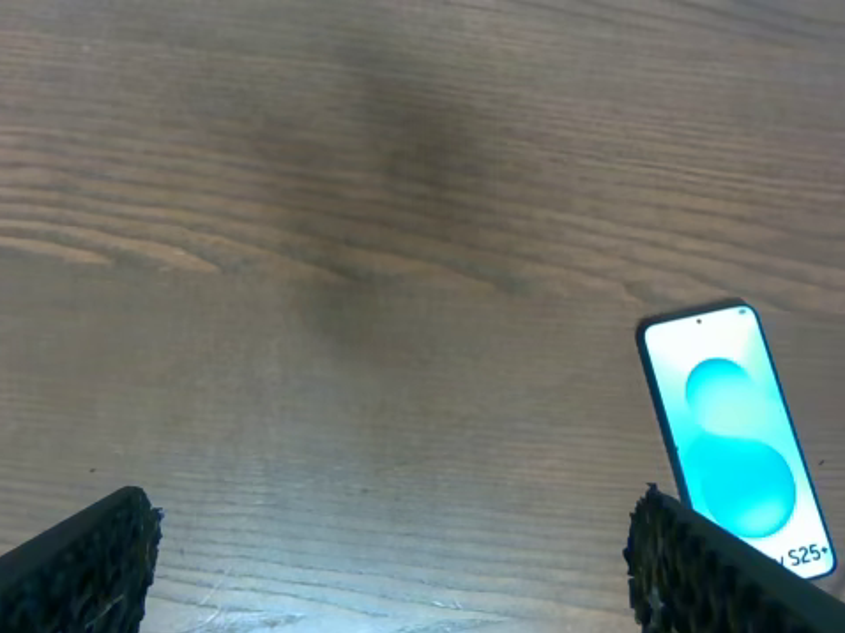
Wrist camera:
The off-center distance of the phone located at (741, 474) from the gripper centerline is 19 cm to the right.
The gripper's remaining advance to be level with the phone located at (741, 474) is 18 cm.
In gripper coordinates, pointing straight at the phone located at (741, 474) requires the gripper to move down.
